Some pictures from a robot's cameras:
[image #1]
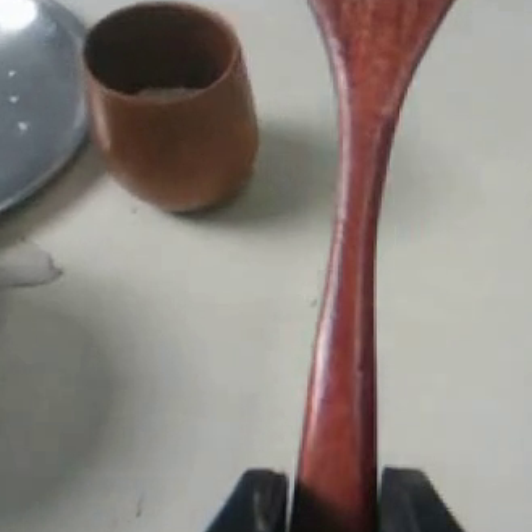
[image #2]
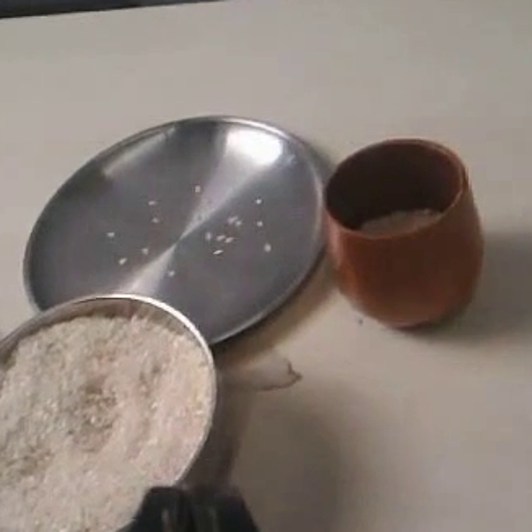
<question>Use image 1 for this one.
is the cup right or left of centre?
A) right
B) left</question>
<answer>B</answer>
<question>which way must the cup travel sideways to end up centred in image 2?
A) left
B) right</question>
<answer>A</answer>
